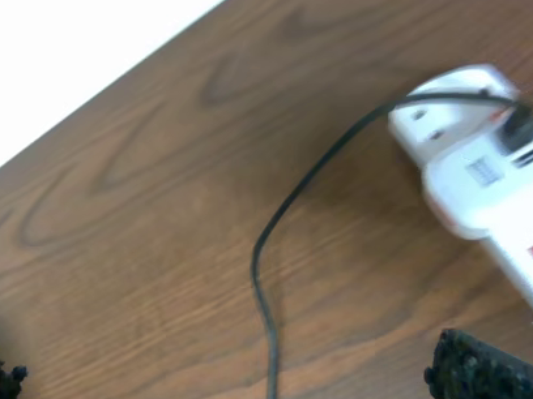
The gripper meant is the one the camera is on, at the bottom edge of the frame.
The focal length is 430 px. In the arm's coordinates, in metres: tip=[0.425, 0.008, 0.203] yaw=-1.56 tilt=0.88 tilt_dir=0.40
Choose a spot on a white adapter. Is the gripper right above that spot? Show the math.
White adapter: pixel (525, 197)
Where the gripper would land: (341, 387)
Offset right in the image ≈ 0.110 m
Offset up in the image ≈ 0.092 m
Image right, in the arm's axes = (cos(yaw), sin(yaw)) = (cos(-1.56), sin(-1.56)) = (0.011, -1.000)
Image up, in the arm's axes = (-sin(yaw), cos(yaw)) = (1.000, 0.011)
Move = offset right × image right + offset up × image up = 0.110 × (0.011, -1.000) + 0.092 × (1.000, 0.011) = (0.093, -0.109) m
New position = tip + move = (0.425, 0.008) + (0.093, -0.109) = (0.518, -0.101) m
Length of the move = √(0.093² + (-0.109)²) = 0.143 m
Lined up (within 0.02 m)? 0.143 ≥ 0.02, so no
